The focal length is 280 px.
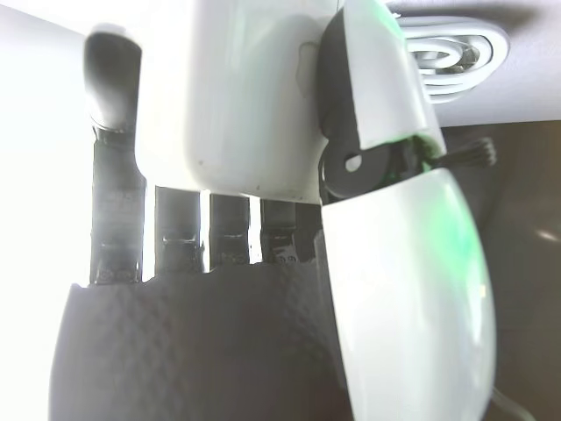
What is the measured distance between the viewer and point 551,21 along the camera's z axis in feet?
0.65

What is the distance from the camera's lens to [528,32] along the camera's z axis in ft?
0.70

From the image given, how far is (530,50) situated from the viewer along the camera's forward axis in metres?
0.24

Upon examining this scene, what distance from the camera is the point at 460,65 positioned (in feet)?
0.70

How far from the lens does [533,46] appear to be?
23.5 centimetres

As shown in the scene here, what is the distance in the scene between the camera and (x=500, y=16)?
0.19 meters

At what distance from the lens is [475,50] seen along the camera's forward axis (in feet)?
0.67

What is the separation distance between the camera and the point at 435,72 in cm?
21.8
